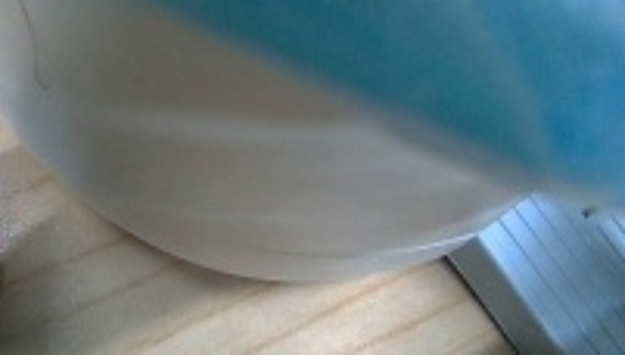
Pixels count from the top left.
In this image, is the surface at (583, 241) over 2 inches away from the camera? Answer yes or no.

Yes.

Along the viewing direction, how far away is the grey ribbed pedal located at (589, 303) in inches? No need to be exact. Write numbers in words.

Four inches.

How far does the camera sit from the surface at (284, 247) in inches? No need to be exact. Write numbers in words.

Three inches.

What's the as-the-crow-flies distance from the surface at (309, 312) to the surface at (492, 297) in inches? No need to be exact. Write numbers in words.

One inch.

Give the depth of the surface at (492, 297) relative to the camera. (Unit: inches) No need to be exact. Write numbers in words.

Four inches.

How much distance separates the camera from the surface at (88, 231) in inches? No need to be exact. Write numbers in words.

Four inches.

